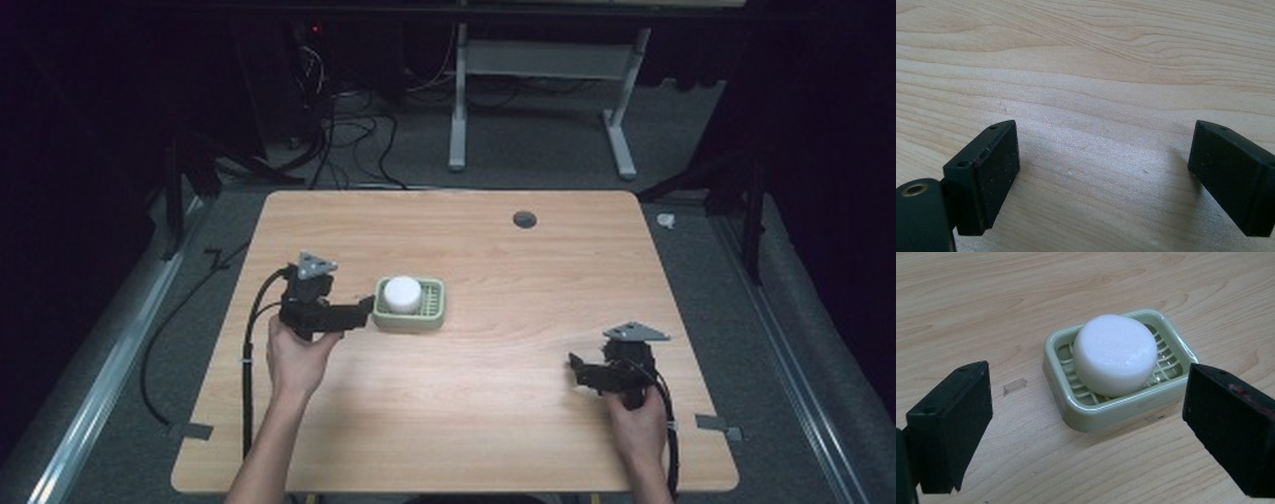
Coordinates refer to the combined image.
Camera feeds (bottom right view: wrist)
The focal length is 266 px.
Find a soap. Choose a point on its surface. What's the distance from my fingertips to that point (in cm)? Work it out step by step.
Where the fingertips would meet: at (1084, 380), depth ≈ 11.4 cm
Soap: at (1115, 354), depth ≈ 19.7 cm
Ahead = object depth - fingertip depth = 19.7 - 11.4 = 8.3 cm
Right of the fingertips ≈ 3.1 cm
Down from the fingertips ≈ -1.4 cm
Total distance = √(ahead² + right² + down²) = √(8.3² + 3.1² + (-1.4)²) = 9.0 cm
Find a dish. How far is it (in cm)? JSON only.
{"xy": [1090, 414], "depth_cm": 19.4}
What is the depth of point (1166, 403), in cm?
23.2
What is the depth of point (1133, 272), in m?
0.331
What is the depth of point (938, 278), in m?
0.303
